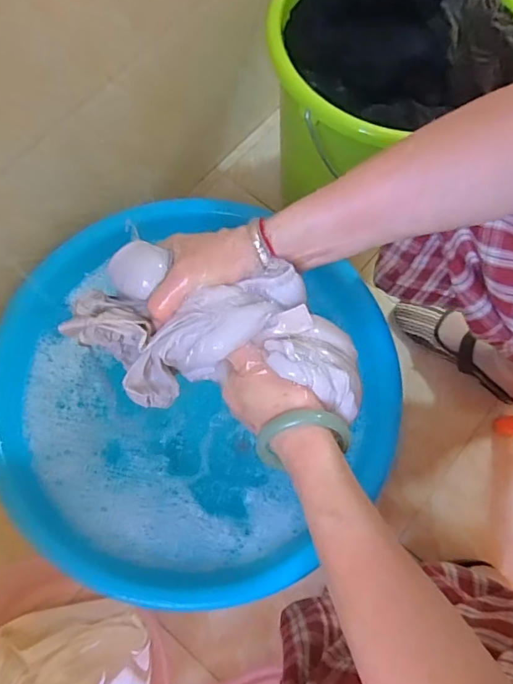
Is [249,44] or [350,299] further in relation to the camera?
[249,44]

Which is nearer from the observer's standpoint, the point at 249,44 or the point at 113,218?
the point at 113,218

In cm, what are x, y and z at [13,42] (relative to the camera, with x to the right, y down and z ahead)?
(-21.5, -26.2, 44.0)

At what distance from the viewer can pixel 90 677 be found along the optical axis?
592mm

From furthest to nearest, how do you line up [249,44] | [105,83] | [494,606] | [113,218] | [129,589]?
[249,44]
[113,218]
[105,83]
[129,589]
[494,606]

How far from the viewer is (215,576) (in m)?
0.531

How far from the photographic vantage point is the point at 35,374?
619 millimetres

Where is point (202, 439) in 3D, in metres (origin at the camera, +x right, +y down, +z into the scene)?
(-0.068, 0.126, 0.603)

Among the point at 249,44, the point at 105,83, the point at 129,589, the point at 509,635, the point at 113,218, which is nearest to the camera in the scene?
the point at 509,635

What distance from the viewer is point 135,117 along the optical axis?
2.090 feet

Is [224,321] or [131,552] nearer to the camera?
[224,321]

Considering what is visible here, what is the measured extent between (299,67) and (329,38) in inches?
1.68

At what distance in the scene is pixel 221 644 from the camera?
633mm

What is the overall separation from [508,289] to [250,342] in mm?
230

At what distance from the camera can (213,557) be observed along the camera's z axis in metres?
0.551

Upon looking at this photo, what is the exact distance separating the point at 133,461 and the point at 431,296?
16.80 inches

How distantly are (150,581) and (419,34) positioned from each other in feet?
2.165

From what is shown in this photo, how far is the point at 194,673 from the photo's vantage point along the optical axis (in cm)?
62.6

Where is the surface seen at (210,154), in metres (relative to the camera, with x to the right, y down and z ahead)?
(-0.077, -0.313, 0.833)

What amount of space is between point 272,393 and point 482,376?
1.660ft

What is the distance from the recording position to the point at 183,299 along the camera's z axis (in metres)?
0.358

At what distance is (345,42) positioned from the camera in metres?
0.549

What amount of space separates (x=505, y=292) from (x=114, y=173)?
509mm
